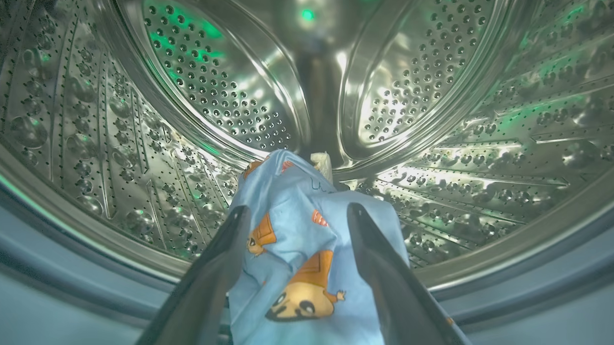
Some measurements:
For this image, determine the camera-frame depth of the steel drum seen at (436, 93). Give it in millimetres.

346 mm

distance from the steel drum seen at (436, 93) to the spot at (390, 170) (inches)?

5.1 in

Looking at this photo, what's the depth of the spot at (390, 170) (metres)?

0.391 m

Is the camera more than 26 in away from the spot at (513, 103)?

no

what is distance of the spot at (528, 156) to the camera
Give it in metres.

0.244 m

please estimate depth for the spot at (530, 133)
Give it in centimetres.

24.7 cm

